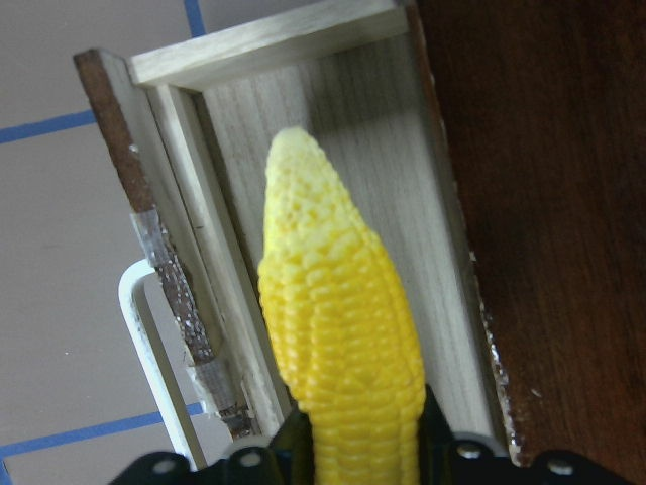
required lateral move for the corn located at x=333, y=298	Left
